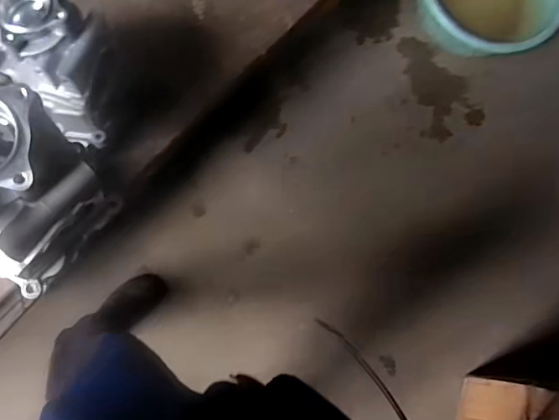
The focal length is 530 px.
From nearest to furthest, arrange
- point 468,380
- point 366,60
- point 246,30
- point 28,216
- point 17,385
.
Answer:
point 28,216 → point 246,30 → point 17,385 → point 468,380 → point 366,60

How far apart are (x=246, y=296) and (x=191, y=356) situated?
0.687 feet

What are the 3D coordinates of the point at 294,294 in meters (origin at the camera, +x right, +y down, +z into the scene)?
(0.033, 0.223, 1.396)

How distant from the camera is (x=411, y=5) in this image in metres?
1.554

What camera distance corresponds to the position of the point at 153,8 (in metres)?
1.045

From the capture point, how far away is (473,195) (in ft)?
4.962

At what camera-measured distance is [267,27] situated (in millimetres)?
1077

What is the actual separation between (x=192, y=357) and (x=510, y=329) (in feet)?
2.606

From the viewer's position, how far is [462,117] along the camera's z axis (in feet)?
5.148

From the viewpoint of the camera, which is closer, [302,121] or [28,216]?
[28,216]

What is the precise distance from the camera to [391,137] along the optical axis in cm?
158.3

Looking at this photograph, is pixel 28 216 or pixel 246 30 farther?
pixel 246 30

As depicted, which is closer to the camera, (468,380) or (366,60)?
(468,380)

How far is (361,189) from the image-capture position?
5.013ft

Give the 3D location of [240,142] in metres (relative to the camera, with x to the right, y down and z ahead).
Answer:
(-0.108, -0.176, 1.410)

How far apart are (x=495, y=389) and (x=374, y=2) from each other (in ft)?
3.340

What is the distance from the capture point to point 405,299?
5.076ft

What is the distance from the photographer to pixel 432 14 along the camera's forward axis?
1495 millimetres

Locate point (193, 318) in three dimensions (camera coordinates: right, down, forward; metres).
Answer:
(-0.220, 0.275, 1.308)

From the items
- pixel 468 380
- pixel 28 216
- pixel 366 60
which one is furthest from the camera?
pixel 366 60

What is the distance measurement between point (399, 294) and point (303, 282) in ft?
0.977

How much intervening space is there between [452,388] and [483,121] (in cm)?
70.8

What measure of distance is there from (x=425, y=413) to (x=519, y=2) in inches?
42.03
